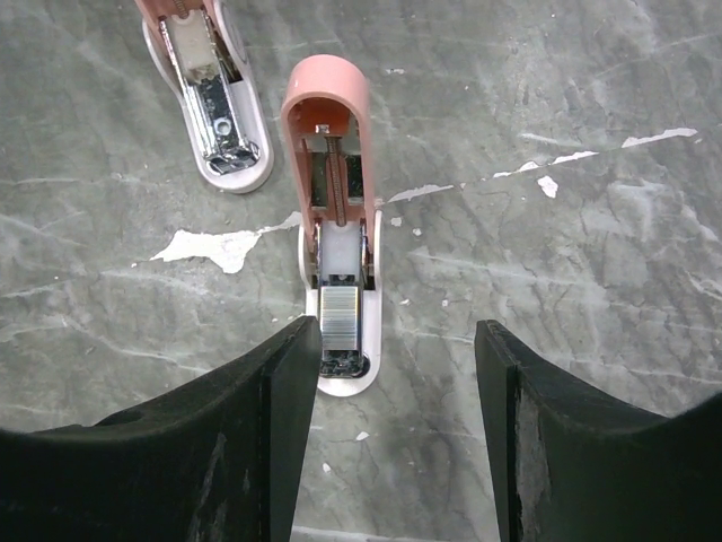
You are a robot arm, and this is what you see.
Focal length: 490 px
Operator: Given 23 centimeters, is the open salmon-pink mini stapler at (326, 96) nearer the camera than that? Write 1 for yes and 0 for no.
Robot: 1
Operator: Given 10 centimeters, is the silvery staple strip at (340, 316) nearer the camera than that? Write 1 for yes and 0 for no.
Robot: 0
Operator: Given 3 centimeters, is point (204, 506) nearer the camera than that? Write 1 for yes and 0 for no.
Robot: 0
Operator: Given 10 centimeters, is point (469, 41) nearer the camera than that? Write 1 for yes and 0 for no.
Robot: 0
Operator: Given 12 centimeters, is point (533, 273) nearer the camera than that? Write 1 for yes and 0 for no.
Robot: 0
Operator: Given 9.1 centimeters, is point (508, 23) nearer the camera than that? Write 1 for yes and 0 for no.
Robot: 0
